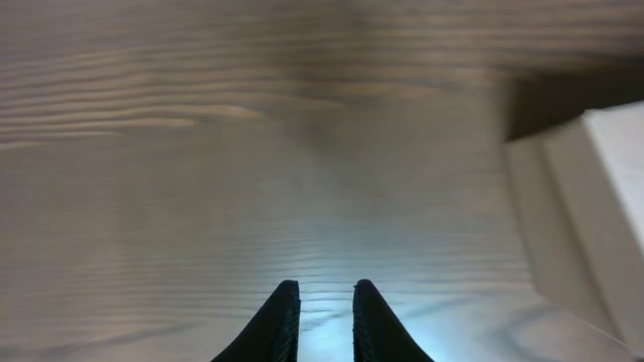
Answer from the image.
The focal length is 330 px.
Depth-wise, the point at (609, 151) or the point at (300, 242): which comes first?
the point at (609, 151)
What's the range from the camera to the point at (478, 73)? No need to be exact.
roughly 29 cm
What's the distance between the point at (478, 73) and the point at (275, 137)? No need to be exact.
roughly 19 cm
